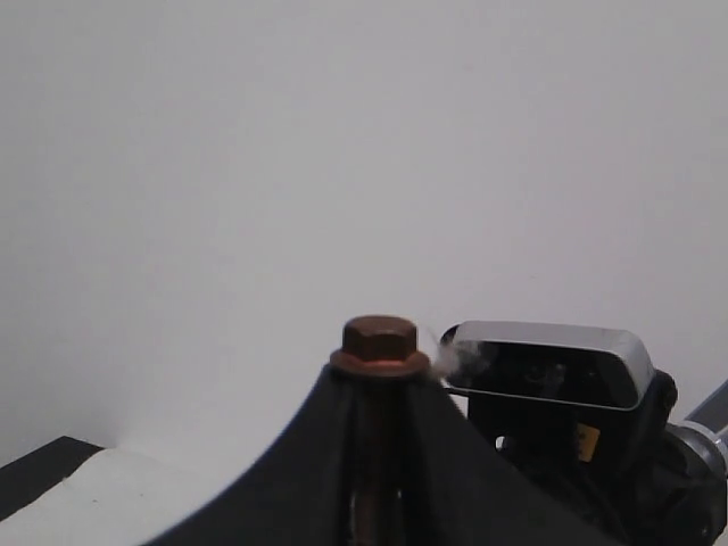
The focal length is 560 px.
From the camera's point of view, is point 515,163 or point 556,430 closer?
point 556,430

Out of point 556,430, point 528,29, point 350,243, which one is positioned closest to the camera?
point 556,430

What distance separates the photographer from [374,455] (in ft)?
0.36

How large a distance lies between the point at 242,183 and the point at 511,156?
11.50 inches

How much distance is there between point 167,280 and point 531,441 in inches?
21.62

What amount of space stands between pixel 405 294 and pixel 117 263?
361 mm

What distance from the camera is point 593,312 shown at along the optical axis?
1.852 feet

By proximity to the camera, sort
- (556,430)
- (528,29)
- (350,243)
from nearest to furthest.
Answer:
(556,430)
(528,29)
(350,243)

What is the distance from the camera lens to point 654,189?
530mm

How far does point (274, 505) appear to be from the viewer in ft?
0.22

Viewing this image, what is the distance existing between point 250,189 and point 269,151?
48 millimetres

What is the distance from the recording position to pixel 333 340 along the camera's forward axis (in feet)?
2.12

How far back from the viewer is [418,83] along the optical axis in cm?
56.0

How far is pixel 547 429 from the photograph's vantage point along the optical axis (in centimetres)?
22.7

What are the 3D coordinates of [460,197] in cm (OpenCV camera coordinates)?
(9.8, -5.2, 57.6)

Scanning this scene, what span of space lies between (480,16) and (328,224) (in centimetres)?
25.7

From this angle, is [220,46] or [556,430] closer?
[556,430]

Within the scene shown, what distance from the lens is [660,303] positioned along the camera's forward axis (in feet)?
1.82

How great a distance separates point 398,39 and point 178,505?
58.5cm

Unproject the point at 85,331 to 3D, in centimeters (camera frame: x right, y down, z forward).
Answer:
(-35.8, 10.7, 72.7)

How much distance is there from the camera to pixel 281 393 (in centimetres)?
68.4

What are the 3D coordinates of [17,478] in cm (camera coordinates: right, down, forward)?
(-40.0, 26.5, 65.3)

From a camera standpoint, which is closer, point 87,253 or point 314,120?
point 314,120
